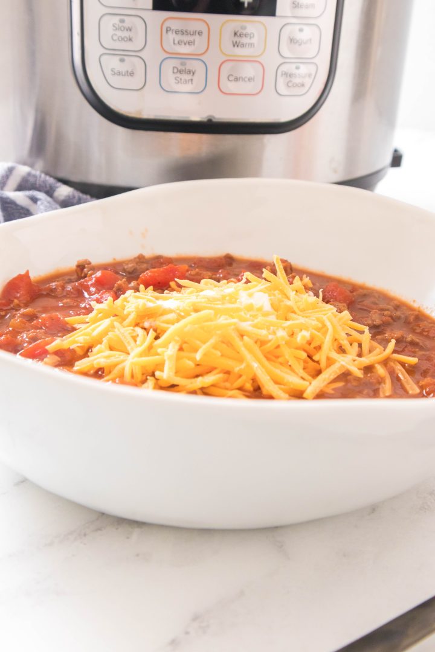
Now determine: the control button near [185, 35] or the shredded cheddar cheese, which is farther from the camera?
The control button.
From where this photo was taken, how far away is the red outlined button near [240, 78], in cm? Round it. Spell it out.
Fifty-four centimetres.
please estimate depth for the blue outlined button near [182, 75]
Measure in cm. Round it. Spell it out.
Fifty-four centimetres.
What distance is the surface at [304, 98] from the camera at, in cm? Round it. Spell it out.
Fifty-six centimetres.
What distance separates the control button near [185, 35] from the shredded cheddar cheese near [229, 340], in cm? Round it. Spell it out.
Eighteen centimetres.
